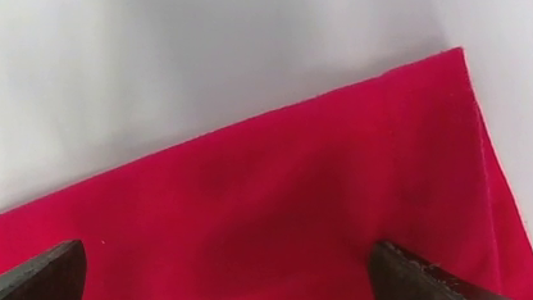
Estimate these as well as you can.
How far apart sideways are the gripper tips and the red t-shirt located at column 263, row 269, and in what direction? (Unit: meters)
0.012 meters to the right
